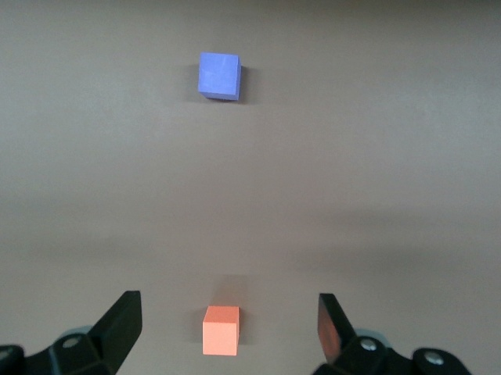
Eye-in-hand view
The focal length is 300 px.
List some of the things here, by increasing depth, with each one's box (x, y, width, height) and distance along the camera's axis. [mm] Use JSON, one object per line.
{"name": "blue cube", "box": [198, 52, 43, 49], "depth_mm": 467}
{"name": "orange cube", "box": [203, 306, 37, 49], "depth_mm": 534}

